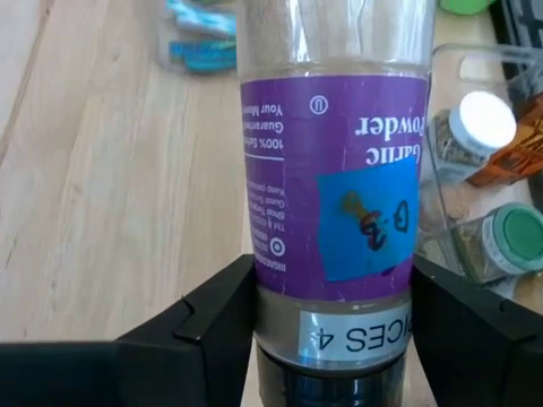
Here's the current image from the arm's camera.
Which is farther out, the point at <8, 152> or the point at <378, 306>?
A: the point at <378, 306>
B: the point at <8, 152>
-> B
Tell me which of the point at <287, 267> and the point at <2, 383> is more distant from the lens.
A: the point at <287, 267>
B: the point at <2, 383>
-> A
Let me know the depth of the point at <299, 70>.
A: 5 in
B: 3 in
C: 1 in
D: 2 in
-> B
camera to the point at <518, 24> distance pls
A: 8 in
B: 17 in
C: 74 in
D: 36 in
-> B
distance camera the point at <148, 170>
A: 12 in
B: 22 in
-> A
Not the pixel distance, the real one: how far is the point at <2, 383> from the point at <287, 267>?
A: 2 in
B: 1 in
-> A
